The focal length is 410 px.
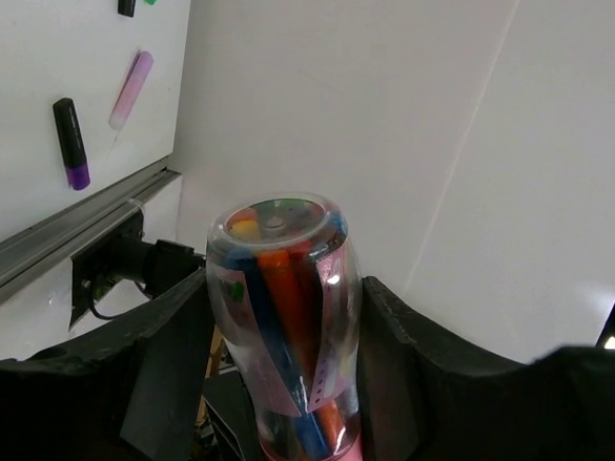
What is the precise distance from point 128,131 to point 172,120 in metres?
0.18

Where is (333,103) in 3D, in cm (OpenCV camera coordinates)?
(5.1, -24.5, 79.6)

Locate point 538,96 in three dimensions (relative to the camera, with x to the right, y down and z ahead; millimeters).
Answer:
(421, -245, 750)

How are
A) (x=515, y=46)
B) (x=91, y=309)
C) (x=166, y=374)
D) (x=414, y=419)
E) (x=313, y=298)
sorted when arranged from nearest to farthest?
(x=414, y=419), (x=166, y=374), (x=313, y=298), (x=91, y=309), (x=515, y=46)

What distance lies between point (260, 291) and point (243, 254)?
0.01 meters

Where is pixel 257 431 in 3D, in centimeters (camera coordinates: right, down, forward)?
(-2.1, 8.5, 17.3)

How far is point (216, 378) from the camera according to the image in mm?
216

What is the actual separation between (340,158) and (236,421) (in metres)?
0.70

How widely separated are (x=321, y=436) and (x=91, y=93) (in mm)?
478

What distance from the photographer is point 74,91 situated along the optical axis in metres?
0.44

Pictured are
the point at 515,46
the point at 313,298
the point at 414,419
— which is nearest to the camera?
the point at 414,419

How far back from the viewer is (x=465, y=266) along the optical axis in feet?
2.90

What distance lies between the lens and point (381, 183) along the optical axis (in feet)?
2.76

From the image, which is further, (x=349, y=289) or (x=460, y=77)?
(x=460, y=77)

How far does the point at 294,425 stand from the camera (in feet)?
0.48

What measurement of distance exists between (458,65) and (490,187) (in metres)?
0.24

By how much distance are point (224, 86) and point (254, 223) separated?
2.434 feet

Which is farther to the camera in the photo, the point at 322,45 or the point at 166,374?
the point at 322,45

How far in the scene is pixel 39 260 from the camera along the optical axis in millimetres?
460

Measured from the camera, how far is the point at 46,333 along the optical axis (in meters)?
0.49

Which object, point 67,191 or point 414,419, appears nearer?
point 414,419

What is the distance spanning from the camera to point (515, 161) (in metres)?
0.80

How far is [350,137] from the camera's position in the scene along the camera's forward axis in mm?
815
